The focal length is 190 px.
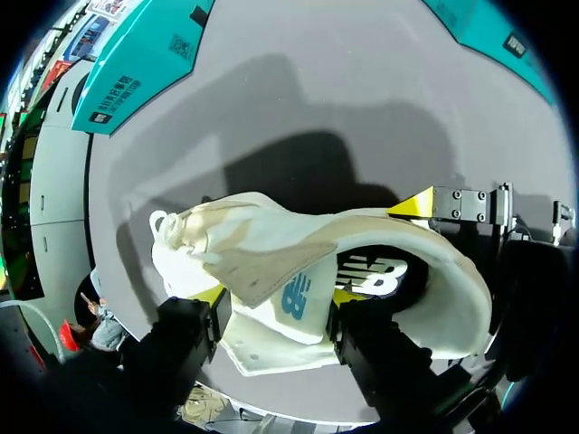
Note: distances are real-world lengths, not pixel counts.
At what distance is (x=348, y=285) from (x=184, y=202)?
0.699ft

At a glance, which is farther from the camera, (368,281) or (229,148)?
(229,148)

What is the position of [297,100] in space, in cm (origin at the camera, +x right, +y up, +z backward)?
(1.4, 11.6, -16.6)

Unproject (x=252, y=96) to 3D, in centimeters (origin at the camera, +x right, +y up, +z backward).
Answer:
(-3.4, 13.4, -18.2)

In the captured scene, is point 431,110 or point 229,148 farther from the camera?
point 229,148

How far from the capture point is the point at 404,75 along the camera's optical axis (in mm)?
125

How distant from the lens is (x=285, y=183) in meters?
0.178

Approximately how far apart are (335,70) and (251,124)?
10.7 centimetres

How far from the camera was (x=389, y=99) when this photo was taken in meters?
0.136

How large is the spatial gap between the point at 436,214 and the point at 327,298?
0.085m

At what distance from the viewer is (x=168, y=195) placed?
236mm

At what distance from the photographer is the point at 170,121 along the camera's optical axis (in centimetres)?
23.0

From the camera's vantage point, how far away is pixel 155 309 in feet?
0.955

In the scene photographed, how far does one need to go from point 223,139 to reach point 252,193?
77 mm

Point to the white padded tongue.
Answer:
(289, 297)

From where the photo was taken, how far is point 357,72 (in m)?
0.142

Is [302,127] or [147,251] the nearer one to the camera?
[302,127]

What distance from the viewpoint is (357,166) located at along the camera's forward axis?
0.508ft
